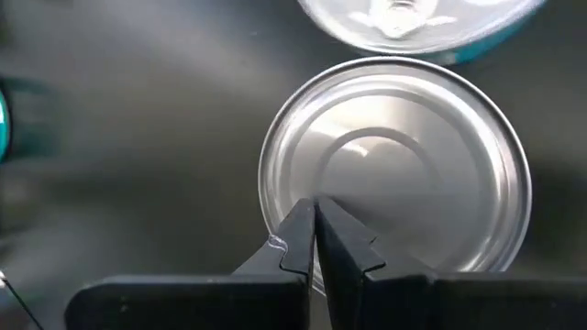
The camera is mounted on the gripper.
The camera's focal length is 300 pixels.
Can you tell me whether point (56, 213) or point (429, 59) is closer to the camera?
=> point (429, 59)
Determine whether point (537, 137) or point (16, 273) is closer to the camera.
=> point (537, 137)
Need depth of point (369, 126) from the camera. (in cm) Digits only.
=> 10.5
